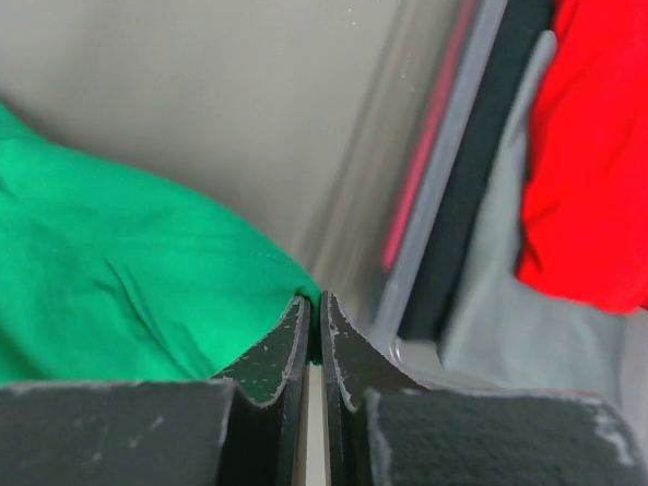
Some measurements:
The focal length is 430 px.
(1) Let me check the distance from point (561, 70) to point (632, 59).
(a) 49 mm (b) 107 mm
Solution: (a) 49 mm
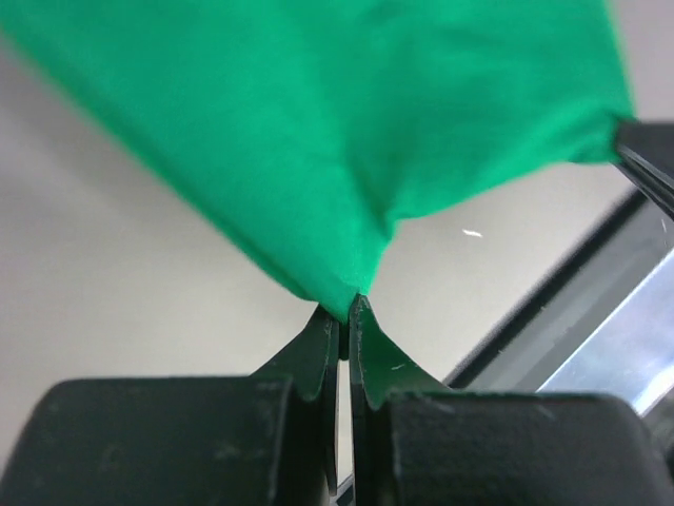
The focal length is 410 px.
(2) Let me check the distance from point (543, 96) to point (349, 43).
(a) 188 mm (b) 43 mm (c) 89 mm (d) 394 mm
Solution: (c) 89 mm
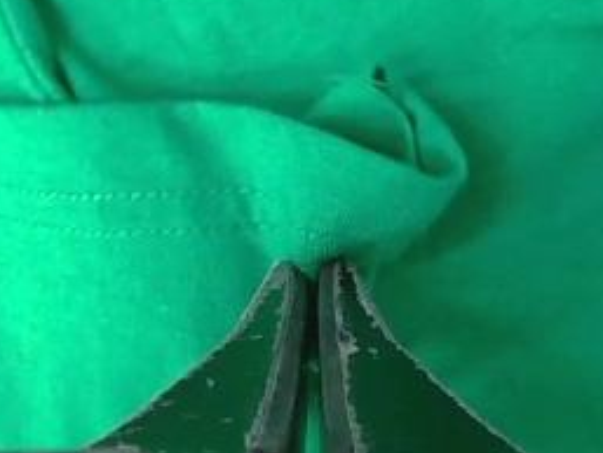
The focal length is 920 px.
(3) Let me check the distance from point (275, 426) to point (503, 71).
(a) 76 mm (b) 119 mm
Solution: (a) 76 mm
